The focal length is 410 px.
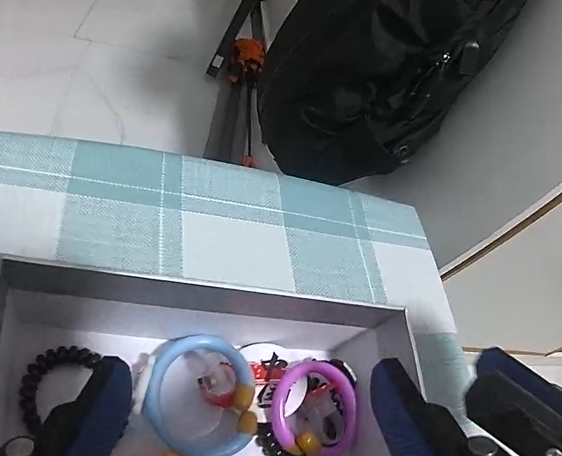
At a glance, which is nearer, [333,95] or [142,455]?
[142,455]

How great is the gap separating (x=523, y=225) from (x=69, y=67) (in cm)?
96.8

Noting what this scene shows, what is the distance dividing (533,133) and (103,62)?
3.094ft

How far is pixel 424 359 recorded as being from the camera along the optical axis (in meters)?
0.26

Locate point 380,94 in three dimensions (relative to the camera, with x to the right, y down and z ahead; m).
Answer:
(0.105, -0.140, 0.404)

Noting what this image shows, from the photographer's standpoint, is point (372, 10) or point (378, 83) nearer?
point (372, 10)

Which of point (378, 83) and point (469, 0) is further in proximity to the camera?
point (378, 83)

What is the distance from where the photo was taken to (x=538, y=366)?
1087 millimetres

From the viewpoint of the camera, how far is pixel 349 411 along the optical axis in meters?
0.20

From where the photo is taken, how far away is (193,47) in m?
1.11

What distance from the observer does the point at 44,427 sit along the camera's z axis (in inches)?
2.74

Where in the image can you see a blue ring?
(198, 396)

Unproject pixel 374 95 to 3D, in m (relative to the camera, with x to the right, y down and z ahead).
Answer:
(0.099, -0.140, 0.406)

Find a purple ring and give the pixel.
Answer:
(316, 413)

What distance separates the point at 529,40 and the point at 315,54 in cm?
24.4

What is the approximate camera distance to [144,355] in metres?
0.18

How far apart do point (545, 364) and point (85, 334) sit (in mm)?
1400

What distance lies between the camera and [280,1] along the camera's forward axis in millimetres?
1108

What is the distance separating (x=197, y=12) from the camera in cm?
124.5

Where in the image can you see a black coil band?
[50,373]
